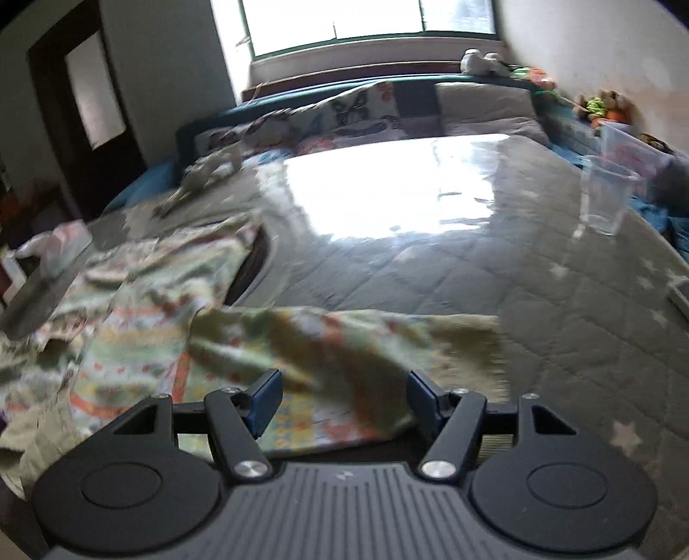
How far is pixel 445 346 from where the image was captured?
0.668 ft

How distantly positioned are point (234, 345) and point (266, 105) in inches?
71.02

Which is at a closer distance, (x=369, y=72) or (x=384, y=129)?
(x=384, y=129)

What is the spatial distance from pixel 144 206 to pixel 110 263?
26.3cm

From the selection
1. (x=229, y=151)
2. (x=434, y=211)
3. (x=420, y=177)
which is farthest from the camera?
(x=229, y=151)

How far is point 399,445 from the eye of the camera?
0.541ft

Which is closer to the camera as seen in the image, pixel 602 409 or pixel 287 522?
pixel 287 522

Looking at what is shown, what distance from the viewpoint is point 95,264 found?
0.411 meters

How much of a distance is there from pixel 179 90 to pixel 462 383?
222.6 centimetres

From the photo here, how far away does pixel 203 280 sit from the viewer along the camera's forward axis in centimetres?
31.8

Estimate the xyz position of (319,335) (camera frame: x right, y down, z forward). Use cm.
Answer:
(-1.7, 2.5, 21.2)

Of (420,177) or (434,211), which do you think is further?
(420,177)

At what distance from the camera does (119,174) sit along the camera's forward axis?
1956 mm

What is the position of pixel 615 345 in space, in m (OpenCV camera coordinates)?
(0.200, 0.035, 0.171)

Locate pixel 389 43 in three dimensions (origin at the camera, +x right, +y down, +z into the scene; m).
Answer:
(0.342, -1.932, 1.842)

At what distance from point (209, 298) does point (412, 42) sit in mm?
2584

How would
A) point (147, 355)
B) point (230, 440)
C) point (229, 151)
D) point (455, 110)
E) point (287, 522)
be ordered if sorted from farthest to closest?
point (455, 110) > point (229, 151) > point (147, 355) > point (230, 440) > point (287, 522)

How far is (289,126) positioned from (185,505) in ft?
5.974

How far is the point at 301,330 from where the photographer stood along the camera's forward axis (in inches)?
8.66

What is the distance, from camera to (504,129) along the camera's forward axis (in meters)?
1.393

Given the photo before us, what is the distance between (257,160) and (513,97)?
1502 millimetres

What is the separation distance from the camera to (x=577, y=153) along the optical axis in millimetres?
1250

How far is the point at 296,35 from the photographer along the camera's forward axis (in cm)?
190.2
